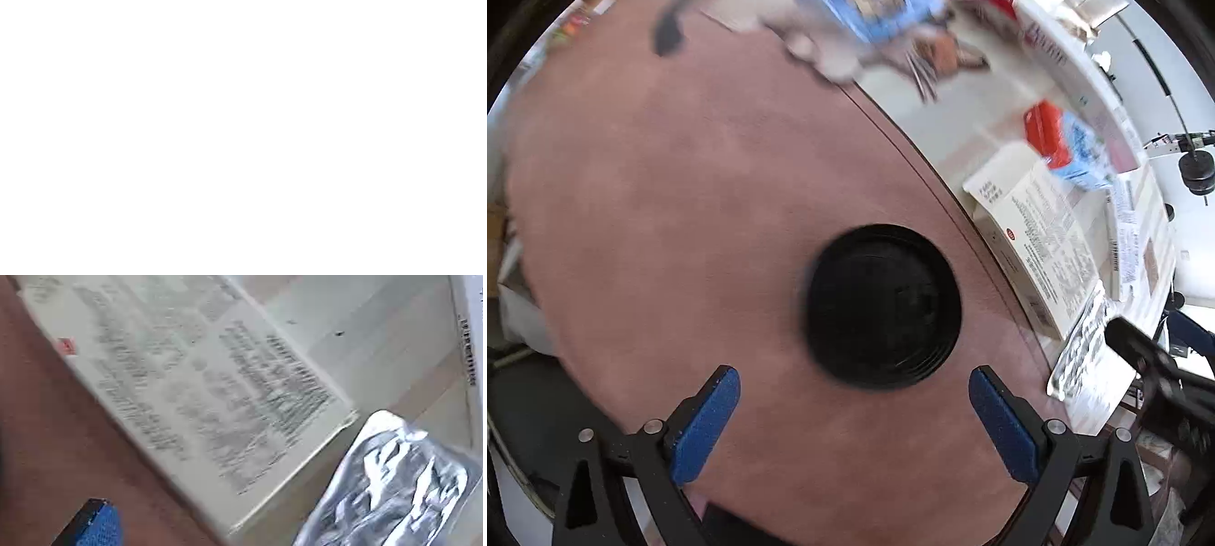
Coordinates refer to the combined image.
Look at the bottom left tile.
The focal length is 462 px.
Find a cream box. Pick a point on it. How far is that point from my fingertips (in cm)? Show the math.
Where the fingertips would meet: at (310, 497), depth ~ 12.9 cm
Cream box: at (195, 351), depth ~ 19.1 cm
Forward = object depth - fingertip depth = 19.1 - 12.9 = 6.2 cm
Right of the fingertips ~ -4.8 cm
Down from the fingertips ~ -4.4 cm
Total distance = sqrt(forward**2 + right**2 + down**2) = sqrt(6.2**2 + (-4.8)**2 + (-4.4)**2) = 9.0 cm
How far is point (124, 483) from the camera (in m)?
0.195
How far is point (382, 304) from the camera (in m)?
0.205
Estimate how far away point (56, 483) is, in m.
0.192
